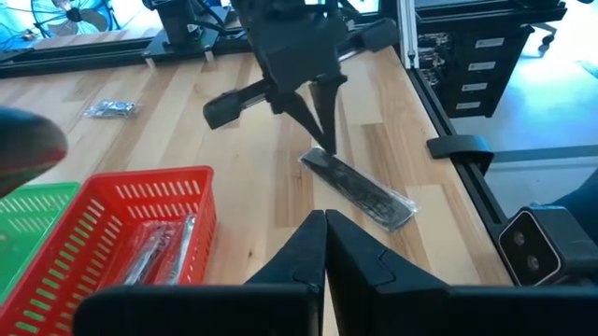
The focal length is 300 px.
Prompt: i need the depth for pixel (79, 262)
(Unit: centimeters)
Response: Maybe 23 cm.

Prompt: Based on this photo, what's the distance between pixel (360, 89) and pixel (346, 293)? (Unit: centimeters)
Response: It comes to 38 cm.

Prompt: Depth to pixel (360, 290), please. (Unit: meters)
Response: Around 0.06 m.

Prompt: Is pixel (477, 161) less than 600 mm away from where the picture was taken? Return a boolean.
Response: True

